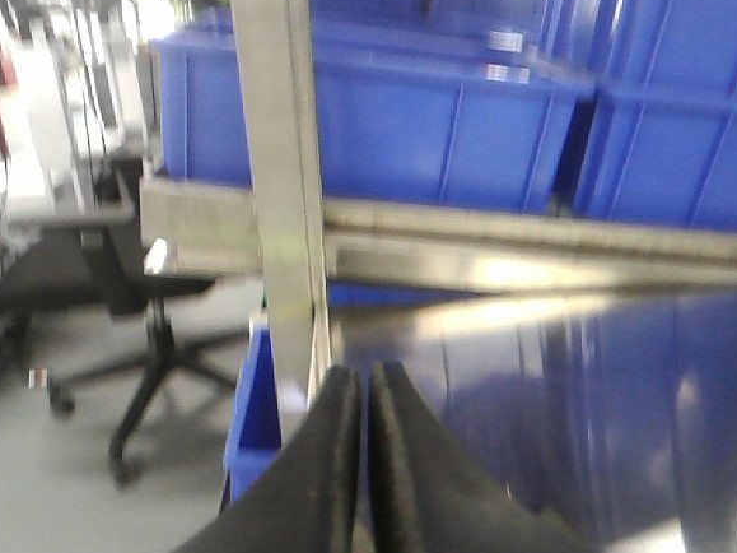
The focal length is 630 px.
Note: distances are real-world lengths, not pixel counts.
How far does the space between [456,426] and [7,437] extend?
152.8 centimetres

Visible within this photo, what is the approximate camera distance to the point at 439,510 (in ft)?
0.23

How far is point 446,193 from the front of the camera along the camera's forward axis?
706 millimetres

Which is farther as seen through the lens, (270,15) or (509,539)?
(270,15)

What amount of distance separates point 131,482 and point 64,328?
0.78 meters

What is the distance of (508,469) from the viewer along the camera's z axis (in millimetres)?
448

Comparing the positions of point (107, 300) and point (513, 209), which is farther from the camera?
point (107, 300)

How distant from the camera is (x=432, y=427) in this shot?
3.69 inches

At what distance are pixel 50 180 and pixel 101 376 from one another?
69.9 cm

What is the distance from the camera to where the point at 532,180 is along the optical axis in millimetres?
704

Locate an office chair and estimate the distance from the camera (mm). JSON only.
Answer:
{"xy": [112, 302], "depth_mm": 1311}

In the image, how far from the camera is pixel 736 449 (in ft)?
1.50

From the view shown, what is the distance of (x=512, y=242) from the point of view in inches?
27.13

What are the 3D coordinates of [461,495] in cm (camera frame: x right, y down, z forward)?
(1.1, 2.6, 7.5)

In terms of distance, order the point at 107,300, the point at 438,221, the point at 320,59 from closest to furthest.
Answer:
the point at 320,59, the point at 438,221, the point at 107,300

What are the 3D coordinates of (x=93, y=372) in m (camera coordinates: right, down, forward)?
(-0.729, 0.254, 1.684)

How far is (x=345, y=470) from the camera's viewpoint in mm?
82

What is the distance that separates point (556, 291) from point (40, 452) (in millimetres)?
1412
